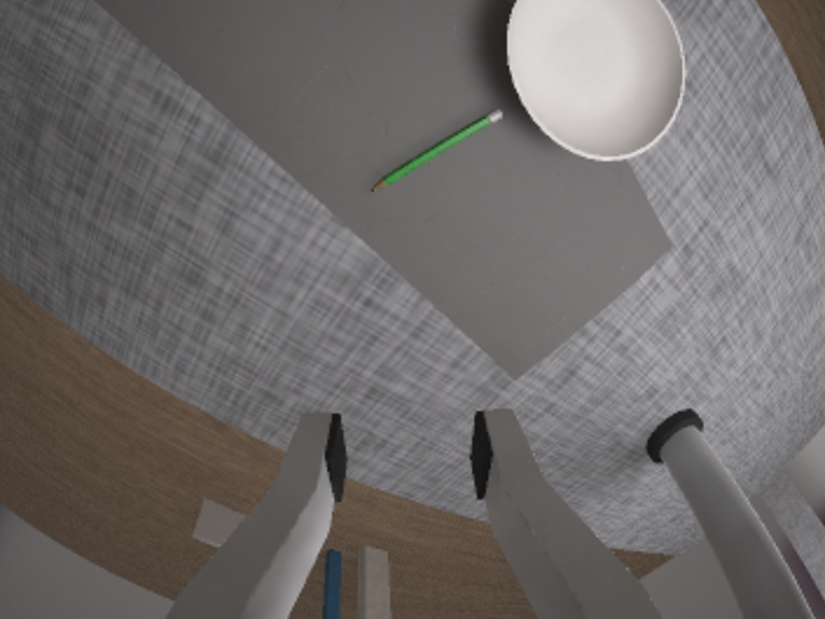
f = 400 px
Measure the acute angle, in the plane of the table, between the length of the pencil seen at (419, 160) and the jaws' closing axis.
~32°

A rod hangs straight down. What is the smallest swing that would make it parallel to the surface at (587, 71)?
~90°

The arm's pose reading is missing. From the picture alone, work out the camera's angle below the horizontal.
~60°

